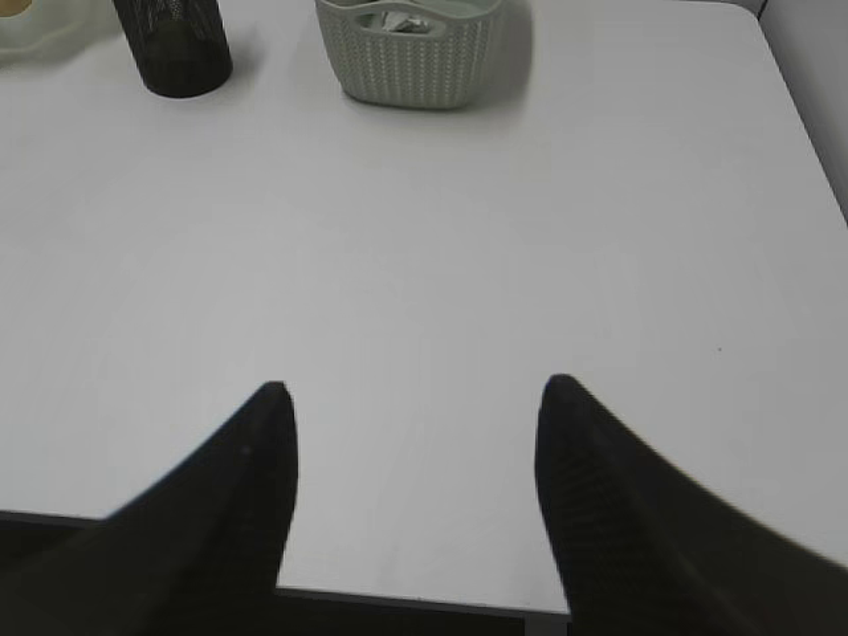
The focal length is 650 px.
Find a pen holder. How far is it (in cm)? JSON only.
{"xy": [172, 47], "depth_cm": 51.7}
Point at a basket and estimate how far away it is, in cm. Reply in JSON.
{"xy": [411, 60], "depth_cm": 49.1}
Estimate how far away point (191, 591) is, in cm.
6.9
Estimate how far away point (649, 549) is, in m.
0.071
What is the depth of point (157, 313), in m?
0.404
